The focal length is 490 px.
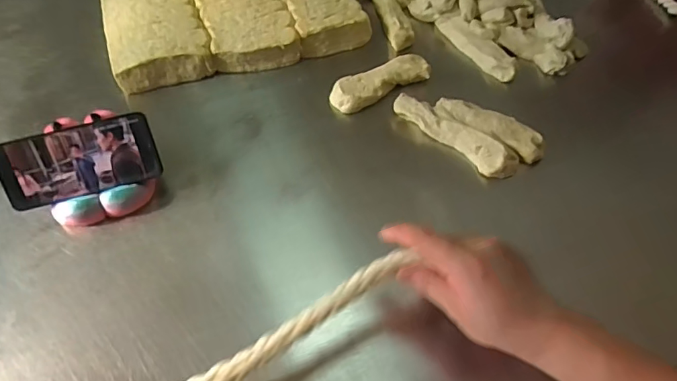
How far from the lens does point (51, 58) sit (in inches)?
27.68

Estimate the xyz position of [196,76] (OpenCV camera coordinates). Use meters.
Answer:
(-0.198, -0.159, 0.675)

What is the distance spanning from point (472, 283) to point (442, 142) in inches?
10.14

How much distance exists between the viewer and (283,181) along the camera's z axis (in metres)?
0.585

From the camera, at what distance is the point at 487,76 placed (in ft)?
2.301

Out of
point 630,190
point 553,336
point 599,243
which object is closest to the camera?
point 553,336

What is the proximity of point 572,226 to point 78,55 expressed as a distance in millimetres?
1596

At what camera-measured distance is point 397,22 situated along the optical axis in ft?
2.384

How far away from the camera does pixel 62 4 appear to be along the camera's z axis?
0.768m

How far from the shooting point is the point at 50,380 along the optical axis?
44.9 centimetres

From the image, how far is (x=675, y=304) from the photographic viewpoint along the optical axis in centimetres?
149.7

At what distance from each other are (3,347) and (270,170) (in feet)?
1.060

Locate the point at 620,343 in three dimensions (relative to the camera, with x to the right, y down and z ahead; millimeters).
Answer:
(218, 118, 384)

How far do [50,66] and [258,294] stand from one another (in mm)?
478

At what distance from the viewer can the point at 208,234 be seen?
541 millimetres

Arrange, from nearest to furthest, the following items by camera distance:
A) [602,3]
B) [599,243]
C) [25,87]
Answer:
[25,87] < [602,3] < [599,243]

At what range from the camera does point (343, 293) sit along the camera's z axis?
0.423 meters

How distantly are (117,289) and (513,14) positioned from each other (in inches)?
25.14

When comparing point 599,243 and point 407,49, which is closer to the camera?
point 407,49

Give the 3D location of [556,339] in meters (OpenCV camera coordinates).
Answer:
(0.170, 0.116, 0.386)

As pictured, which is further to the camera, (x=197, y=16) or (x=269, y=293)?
(x=197, y=16)

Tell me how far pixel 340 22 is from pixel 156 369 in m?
0.501

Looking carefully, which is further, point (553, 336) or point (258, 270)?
point (258, 270)
